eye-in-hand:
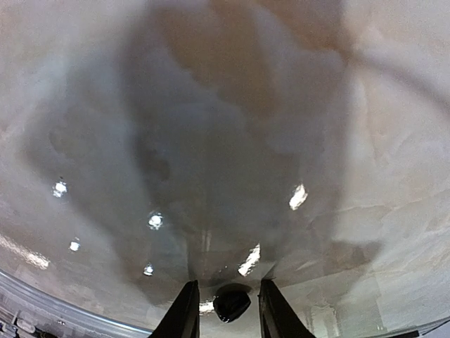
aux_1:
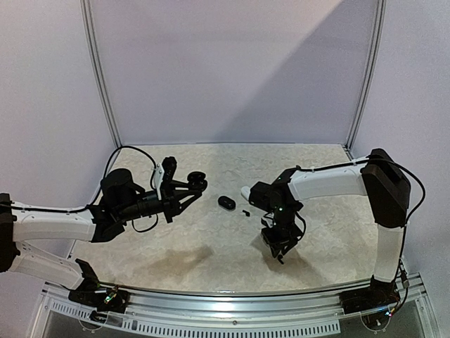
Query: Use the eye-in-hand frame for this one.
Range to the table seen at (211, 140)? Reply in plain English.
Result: The estimated depth of the table seen at (211, 140) from the camera is 2.1 inches.
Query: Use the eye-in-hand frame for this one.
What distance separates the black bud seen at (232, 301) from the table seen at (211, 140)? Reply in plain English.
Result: The estimated distance from the table seen at (211, 140) to the black bud seen at (232, 301) is 3.0 inches.
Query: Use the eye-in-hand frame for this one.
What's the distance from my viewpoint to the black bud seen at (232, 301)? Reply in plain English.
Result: The depth of the black bud seen at (232, 301) is 3.7 inches.
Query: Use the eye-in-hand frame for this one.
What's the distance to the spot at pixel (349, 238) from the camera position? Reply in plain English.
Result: The photo places the spot at pixel (349, 238) at a depth of 2.9 inches.
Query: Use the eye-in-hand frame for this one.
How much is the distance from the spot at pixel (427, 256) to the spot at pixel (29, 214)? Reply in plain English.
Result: The real-world distance between the spot at pixel (427, 256) and the spot at pixel (29, 214) is approximately 7.3 inches.
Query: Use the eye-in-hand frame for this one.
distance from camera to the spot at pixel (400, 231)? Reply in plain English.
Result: From where the picture was taken, the spot at pixel (400, 231) is about 2.8 inches away.
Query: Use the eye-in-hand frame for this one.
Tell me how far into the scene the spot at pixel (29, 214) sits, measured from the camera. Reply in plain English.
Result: The range from the camera to the spot at pixel (29, 214) is 3.0 inches.
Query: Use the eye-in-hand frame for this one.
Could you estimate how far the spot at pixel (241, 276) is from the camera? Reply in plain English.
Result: Seen from the camera, the spot at pixel (241, 276) lies at a depth of 3.5 inches.
